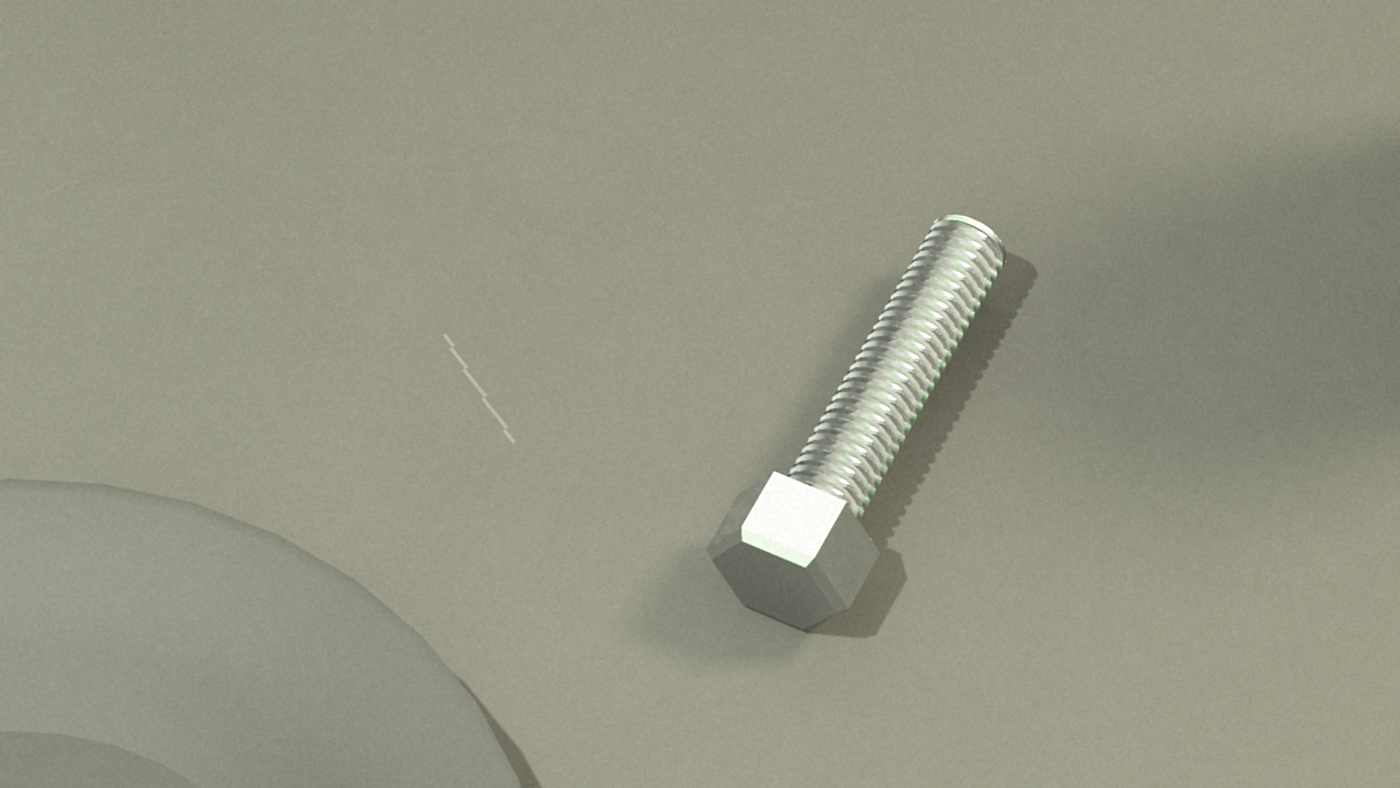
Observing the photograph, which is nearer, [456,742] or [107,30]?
[456,742]

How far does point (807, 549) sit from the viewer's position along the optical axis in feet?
2.99

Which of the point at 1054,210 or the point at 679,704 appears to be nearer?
the point at 679,704

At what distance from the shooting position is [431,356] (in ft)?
3.17

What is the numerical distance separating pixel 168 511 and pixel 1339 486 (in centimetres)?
21.8

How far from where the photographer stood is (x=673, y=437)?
3.132ft

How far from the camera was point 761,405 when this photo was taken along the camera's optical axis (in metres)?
0.96

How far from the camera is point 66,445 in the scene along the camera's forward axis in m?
0.95

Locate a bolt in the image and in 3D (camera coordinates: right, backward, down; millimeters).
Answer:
[816, 509], at (21, -916, 21)

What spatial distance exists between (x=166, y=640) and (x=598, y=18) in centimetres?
17.0

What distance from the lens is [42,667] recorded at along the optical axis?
917mm

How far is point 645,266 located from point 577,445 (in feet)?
0.14

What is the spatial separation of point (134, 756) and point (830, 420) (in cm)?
14.1

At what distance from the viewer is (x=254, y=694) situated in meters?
0.91

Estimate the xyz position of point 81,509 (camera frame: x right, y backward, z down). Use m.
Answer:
(-0.112, -0.921, 0.021)

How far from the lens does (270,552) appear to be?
915mm

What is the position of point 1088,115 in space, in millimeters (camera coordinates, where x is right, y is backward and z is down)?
(76, -997, -55)
